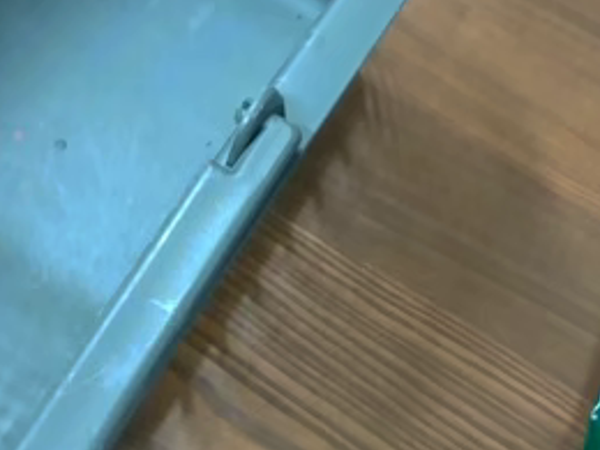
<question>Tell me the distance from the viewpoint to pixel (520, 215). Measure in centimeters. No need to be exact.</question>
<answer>49 cm</answer>
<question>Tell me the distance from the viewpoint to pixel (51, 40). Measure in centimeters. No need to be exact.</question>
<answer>48 cm</answer>
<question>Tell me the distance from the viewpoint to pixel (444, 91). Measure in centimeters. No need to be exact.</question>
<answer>52 cm</answer>
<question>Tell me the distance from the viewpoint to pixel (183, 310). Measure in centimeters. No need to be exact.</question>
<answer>16 cm</answer>
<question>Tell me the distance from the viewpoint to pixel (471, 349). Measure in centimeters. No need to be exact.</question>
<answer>45 cm</answer>
